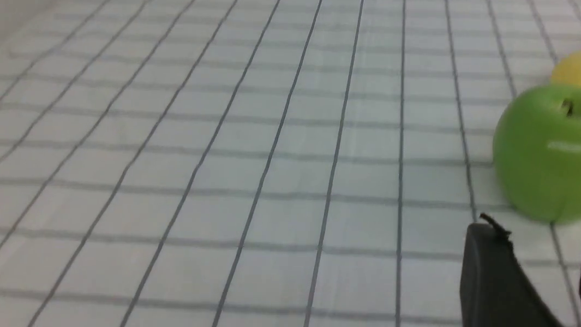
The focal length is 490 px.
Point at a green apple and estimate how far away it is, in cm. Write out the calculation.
Pixel: (563, 137)
Edges: (559, 221), (565, 85)
Size in the image = √((565 − 559)² + (221 − 85)²) = 136 px
True size ≈ 8.2 cm
Depth = focal length × true size ÷ size in the image = 490 × 8.2 ÷ 136 = 29.5 cm
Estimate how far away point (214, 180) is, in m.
0.336
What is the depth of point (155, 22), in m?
0.509
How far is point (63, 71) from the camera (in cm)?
43.5
